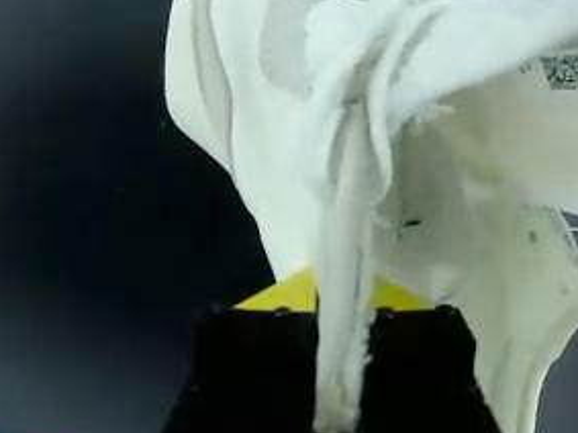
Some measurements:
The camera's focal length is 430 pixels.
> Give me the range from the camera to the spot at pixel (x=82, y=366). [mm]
218mm
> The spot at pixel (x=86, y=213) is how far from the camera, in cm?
20.2cm
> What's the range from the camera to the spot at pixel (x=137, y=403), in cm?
22.5cm
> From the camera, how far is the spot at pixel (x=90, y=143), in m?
0.196m
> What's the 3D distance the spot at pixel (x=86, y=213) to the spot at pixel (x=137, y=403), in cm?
11.4cm
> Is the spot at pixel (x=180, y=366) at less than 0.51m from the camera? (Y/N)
Y
